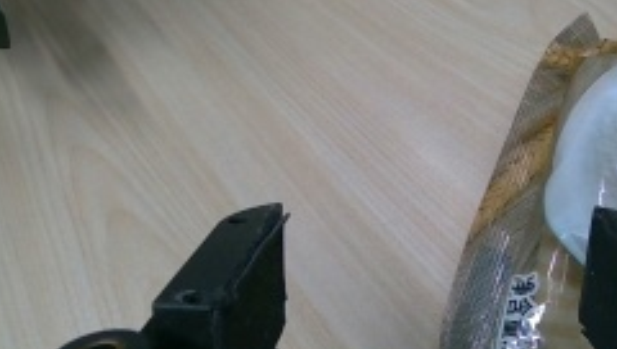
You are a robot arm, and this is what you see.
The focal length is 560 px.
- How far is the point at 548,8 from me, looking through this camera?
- roughly 21.1 cm
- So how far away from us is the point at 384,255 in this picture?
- roughly 16.9 cm
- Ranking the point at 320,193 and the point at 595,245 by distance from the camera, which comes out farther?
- the point at 320,193
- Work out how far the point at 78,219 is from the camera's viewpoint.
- roughly 21.4 cm
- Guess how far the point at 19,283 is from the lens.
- roughly 20.4 cm
